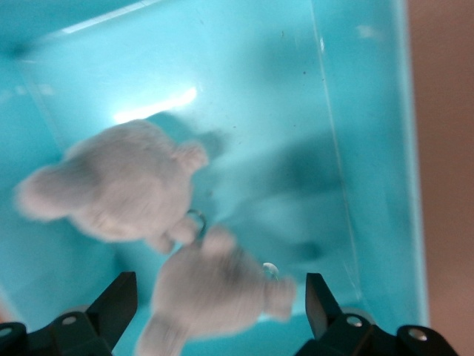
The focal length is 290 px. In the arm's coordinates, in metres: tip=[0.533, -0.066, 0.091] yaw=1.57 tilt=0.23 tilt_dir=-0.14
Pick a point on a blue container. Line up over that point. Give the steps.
Blue container: at (296, 111)
Where the gripper would land: (223, 272)
Error right in the picture: about 0.054 m
Error up in the picture: about 0.091 m
Picture right, in the arm's axes = (cos(yaw), sin(yaw)) = (cos(1.57), sin(1.57)) = (0.001, 1.000)
Picture up, in the arm's axes = (-sin(yaw), cos(yaw)) = (-1.000, 0.001)
Move = error right * picture right + error up * picture up = 0.054 * (0.001, 1.000) + 0.091 * (-1.000, 0.001) = (-0.091, 0.054) m
Target = tip + move = (0.533, -0.066) + (-0.091, 0.054) = (0.442, -0.012) m
Length of the move = sqrt((-0.091)^2 + 0.054^2) = 0.106 m
Already lined up (within 0.02 m)? 0.106 >= 0.02, so no
